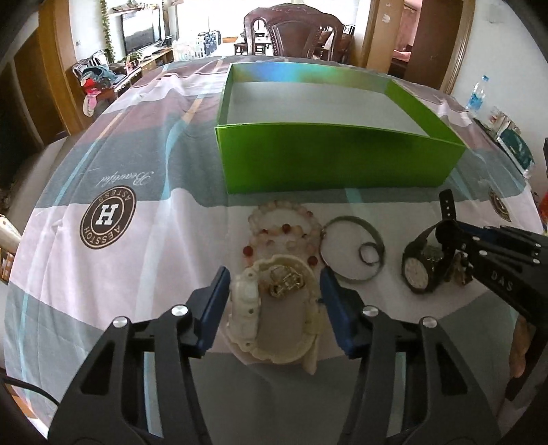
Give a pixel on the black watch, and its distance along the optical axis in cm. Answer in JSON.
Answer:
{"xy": [419, 270], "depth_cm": 13.3}

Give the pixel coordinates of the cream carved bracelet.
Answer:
(274,328)

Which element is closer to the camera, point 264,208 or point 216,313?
point 216,313

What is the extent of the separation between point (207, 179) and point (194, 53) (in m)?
4.825

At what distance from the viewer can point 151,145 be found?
24.2 centimetres

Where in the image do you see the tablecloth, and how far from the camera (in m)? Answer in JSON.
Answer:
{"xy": [102, 274], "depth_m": 0.137}

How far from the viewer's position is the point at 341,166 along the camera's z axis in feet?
0.581

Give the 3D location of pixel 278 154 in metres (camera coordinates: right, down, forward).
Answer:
(0.004, -0.049, 0.160)

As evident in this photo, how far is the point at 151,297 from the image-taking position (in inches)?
5.25

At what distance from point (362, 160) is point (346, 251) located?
0.082 meters

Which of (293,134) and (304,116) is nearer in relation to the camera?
(293,134)

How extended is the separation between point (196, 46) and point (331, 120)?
474.4cm

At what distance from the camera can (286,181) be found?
0.613 feet

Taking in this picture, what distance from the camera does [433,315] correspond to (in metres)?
0.128

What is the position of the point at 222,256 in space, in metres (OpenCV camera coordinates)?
(-0.040, 0.030, 0.156)

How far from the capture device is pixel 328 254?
16.3cm

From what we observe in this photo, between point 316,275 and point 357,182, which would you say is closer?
point 316,275

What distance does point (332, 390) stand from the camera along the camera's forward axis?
3.99 inches

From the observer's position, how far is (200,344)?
63 mm

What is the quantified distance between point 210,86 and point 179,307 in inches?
17.20
